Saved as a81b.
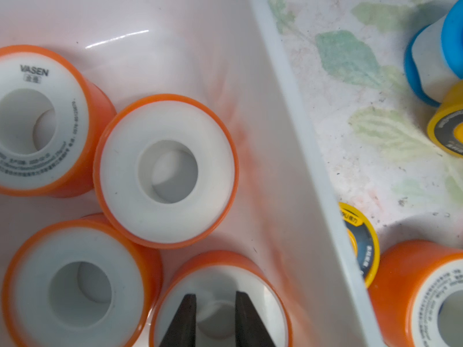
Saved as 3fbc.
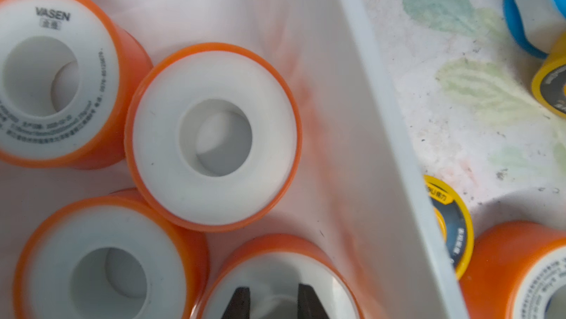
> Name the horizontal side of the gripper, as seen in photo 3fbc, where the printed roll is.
left
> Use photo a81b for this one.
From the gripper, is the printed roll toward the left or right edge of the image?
left
